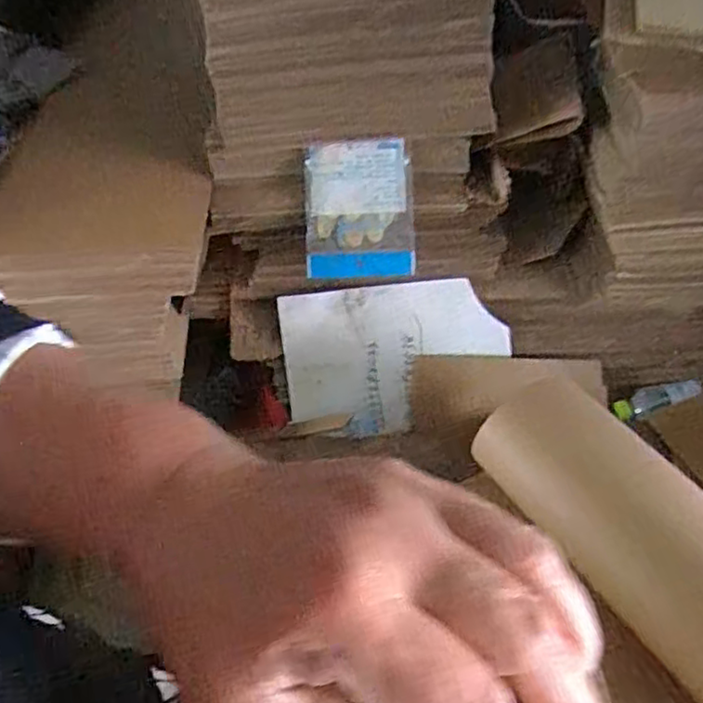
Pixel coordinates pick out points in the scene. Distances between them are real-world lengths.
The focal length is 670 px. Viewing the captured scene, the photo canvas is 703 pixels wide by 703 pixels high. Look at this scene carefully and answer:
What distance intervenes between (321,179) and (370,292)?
0.553ft

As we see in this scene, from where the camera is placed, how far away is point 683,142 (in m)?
0.803

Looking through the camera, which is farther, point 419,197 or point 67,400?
point 419,197

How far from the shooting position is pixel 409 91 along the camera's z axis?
82.3cm

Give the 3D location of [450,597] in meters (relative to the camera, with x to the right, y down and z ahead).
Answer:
(0.026, 0.064, 0.174)

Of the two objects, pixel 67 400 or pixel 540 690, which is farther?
pixel 67 400

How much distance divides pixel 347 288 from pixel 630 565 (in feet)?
1.602

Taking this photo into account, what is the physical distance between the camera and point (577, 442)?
0.735 metres

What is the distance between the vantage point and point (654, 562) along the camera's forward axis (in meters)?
0.663

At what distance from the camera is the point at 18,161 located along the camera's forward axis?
960mm

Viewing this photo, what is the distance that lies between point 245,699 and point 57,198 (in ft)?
3.132

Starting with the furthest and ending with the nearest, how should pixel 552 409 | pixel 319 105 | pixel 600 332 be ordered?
pixel 600 332 > pixel 319 105 > pixel 552 409

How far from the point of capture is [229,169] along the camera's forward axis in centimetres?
87.6

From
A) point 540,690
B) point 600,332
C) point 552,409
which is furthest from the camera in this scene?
point 600,332

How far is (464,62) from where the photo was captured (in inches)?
31.52

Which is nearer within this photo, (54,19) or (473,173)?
(473,173)

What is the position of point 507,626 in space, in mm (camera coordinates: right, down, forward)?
(40, 71, 172)

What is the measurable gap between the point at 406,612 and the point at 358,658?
0.055ft

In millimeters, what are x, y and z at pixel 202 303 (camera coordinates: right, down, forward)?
(-220, -71, 976)

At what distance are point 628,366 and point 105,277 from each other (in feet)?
2.357

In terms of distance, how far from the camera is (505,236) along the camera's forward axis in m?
0.922

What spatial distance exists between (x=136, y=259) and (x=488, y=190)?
1.498ft

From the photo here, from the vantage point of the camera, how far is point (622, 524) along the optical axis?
2.264ft
